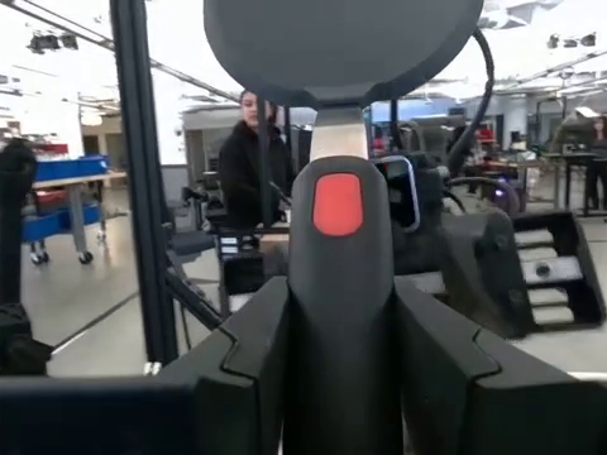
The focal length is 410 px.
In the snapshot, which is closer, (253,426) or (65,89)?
(253,426)

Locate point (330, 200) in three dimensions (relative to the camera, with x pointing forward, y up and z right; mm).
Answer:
(99, 7, 7)

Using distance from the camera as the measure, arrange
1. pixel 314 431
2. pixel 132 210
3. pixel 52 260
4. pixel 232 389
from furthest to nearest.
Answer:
pixel 52 260 > pixel 132 210 > pixel 314 431 > pixel 232 389

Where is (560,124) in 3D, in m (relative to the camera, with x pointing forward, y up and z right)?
(5.065, 1.283, 3.202)

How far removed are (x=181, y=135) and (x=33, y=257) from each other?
2173mm

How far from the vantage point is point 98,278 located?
419.1 cm

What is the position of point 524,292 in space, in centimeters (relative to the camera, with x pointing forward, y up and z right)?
(17.9, -2.9, 9.7)

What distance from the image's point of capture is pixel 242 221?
6.473 ft

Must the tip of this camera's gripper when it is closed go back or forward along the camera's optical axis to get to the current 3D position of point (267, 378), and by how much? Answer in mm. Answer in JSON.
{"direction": "back", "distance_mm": 40}

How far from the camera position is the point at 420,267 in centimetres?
21.4

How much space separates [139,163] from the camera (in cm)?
52.5

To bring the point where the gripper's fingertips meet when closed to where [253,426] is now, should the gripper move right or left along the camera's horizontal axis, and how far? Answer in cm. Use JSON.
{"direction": "left", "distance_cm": 1.8}

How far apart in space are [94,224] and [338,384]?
555.4 cm

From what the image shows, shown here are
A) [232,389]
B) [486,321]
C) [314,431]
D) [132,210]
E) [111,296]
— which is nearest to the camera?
[232,389]

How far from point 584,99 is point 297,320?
21.866 feet

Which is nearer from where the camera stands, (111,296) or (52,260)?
(111,296)

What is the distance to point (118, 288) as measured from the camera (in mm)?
3844

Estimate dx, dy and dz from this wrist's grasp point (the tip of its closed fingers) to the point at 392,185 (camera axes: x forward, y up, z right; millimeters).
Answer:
(132, 43, 42)

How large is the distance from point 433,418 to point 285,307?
1.37 inches

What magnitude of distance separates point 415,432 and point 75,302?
13.191ft

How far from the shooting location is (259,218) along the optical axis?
2022 millimetres

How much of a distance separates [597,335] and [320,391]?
10.497 ft

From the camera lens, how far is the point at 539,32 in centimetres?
516.4

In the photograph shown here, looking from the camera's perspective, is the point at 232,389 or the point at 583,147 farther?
the point at 583,147

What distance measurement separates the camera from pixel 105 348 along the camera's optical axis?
8.798 feet

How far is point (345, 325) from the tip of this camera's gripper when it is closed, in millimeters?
20

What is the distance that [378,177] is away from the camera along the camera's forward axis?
0.103 m
